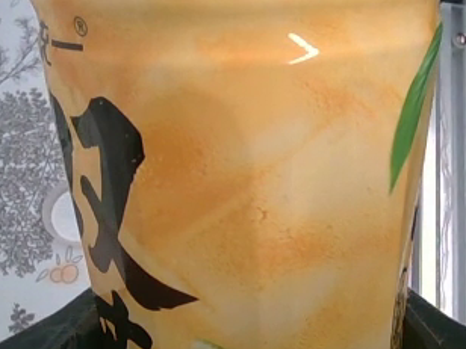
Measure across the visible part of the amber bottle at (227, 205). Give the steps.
True size ≈ 5.0 cm
Edges: (74, 205), (413, 205)
Apparent size = 413 - 74 = 339 px
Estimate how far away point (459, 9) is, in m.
0.43
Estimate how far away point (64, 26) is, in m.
0.07
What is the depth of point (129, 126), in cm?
7.2
